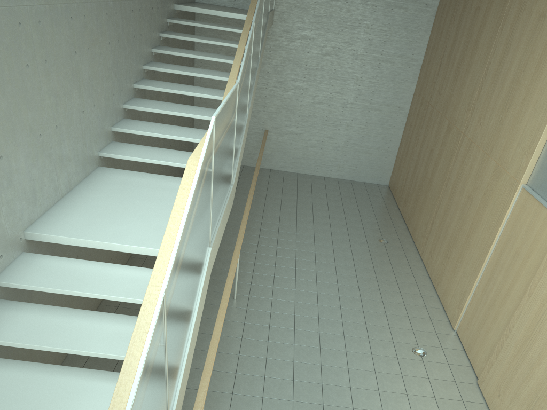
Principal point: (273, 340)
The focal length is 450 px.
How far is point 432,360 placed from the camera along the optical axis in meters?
5.67

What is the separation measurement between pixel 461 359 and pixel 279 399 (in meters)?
2.54

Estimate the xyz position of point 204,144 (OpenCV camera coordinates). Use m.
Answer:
(-0.45, -1.28, 2.97)

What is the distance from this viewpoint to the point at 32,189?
12.6 ft

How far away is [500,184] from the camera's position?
545 cm

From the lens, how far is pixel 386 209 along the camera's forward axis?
9646mm

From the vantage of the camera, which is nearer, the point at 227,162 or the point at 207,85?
the point at 227,162

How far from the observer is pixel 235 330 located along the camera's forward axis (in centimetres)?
567

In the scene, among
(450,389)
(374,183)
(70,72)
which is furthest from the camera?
(374,183)

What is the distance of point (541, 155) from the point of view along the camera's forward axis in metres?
4.80

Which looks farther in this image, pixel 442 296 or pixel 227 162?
pixel 442 296

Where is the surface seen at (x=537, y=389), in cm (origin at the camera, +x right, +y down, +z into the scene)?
(247, 46, 426)

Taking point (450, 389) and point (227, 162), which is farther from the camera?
point (450, 389)

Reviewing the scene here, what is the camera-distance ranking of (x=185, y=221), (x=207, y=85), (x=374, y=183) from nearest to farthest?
(x=185, y=221)
(x=207, y=85)
(x=374, y=183)

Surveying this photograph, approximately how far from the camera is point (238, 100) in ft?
15.1

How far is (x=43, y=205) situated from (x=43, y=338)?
4.92ft

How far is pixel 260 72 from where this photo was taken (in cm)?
960

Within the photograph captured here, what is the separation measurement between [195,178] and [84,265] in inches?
59.4

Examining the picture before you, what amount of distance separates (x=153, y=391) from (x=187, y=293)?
2.87 ft

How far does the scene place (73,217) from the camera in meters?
4.09

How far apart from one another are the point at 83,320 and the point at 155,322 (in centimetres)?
156

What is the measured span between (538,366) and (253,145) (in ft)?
27.5

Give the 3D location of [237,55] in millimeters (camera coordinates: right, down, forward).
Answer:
(-416, -3293, 5231)
